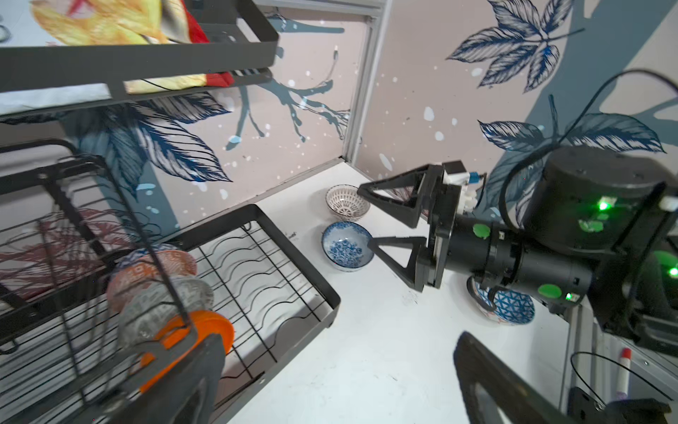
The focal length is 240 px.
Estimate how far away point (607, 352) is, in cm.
49.1
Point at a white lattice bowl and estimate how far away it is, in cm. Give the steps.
Position in the image: (346, 200)
Endpoints: (333, 186), (359, 218)
Apparent size = √((359 - 333)² + (218 - 186)²) = 41 px
True size ≈ 10.6 cm
Distance = focal length × true size / apparent size = 240 × 10.6 / 41 = 62.0 cm
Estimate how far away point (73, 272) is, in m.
0.44
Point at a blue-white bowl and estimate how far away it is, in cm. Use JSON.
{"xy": [346, 246], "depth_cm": 56.2}
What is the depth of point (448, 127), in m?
0.62
